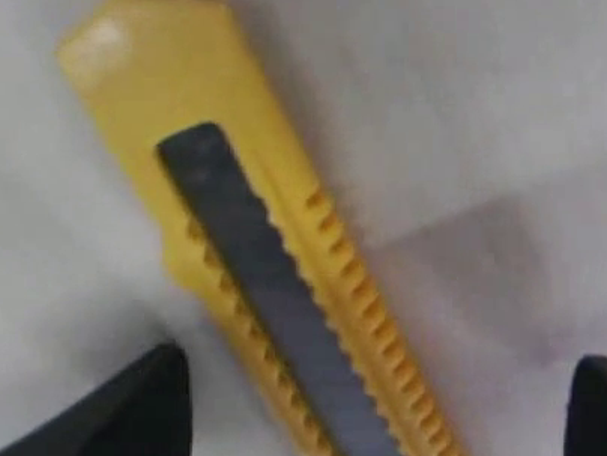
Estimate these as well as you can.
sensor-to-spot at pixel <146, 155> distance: 9.7 cm
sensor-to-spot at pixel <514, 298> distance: 11.9 cm
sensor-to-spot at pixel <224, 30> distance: 9.1 cm
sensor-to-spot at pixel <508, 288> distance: 11.8 cm
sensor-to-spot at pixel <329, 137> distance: 10.4 cm
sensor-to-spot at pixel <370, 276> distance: 11.5 cm
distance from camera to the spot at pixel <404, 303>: 11.8 cm
